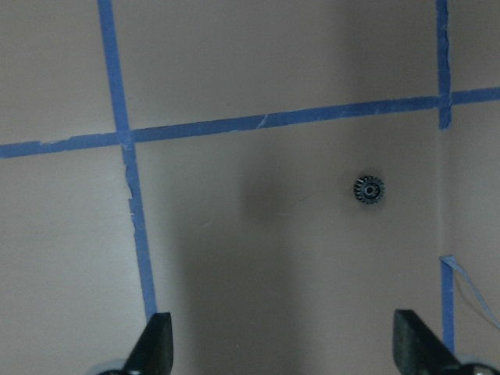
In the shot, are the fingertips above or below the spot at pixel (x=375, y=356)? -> Above
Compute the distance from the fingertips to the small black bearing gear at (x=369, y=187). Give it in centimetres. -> About 15.5 cm
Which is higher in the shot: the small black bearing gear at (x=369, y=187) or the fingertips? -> The small black bearing gear at (x=369, y=187)
